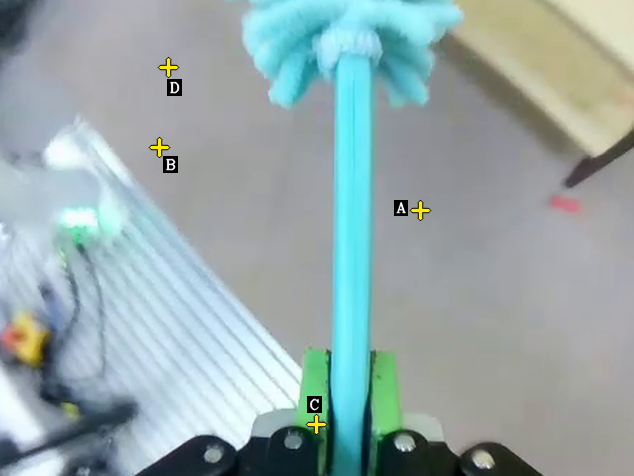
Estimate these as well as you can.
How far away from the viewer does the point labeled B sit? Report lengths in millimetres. approximately 711mm
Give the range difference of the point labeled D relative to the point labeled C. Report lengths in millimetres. approximately 592mm
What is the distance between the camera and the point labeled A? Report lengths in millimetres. approximately 609mm
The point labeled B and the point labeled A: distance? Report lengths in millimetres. approximately 376mm
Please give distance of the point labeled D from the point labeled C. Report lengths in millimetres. approximately 695mm
